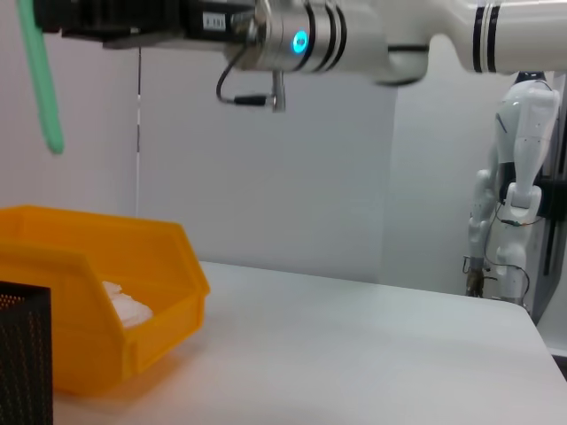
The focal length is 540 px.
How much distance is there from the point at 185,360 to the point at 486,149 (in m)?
2.106

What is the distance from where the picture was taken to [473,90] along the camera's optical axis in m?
2.300

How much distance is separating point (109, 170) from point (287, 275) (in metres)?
0.304

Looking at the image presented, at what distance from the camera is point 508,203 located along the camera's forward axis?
1.710m

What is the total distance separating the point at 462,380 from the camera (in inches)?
19.25

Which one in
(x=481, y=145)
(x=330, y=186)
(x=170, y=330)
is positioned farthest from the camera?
(x=481, y=145)

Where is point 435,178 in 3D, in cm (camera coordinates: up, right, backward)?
(16.1, 69.4, -238.2)

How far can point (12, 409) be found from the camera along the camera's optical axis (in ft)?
1.018

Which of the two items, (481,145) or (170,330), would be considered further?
(481,145)

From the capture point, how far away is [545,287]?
1828 mm

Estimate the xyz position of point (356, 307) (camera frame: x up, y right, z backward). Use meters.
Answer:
(-0.115, 0.098, -0.670)

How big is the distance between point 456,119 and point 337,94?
1711mm

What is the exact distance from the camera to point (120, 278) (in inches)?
20.57

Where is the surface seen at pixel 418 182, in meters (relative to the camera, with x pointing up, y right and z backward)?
(0.143, 0.627, -2.404)

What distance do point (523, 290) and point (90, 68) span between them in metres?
1.454

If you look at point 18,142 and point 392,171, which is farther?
point 392,171

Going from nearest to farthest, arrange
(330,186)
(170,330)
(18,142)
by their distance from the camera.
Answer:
(170,330) < (18,142) < (330,186)

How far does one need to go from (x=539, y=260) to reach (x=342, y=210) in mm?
1299

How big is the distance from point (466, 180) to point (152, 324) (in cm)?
215.3

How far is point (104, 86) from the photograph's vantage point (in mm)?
765

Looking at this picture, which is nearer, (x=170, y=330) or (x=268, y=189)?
(x=170, y=330)

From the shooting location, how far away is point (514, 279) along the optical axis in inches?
66.19

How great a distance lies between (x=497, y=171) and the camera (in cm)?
201.7
